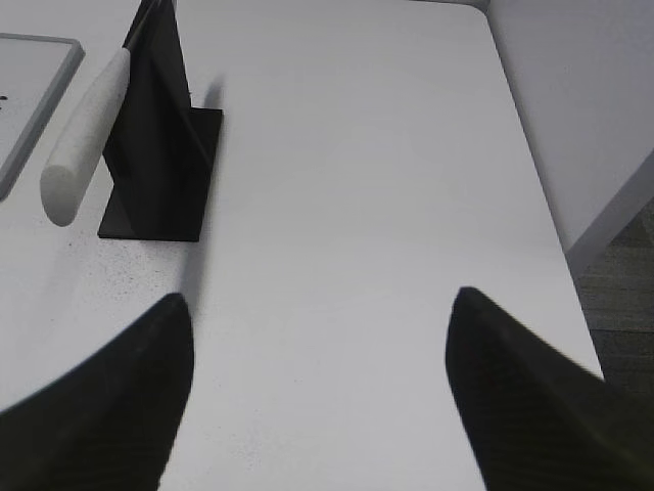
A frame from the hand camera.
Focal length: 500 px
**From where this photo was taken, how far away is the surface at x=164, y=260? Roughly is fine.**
394 millimetres

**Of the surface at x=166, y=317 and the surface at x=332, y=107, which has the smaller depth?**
The surface at x=166, y=317

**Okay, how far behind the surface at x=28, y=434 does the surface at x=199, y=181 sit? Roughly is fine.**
372 millimetres

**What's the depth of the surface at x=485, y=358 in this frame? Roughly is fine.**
97 millimetres

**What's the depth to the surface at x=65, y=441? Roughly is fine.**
65 millimetres

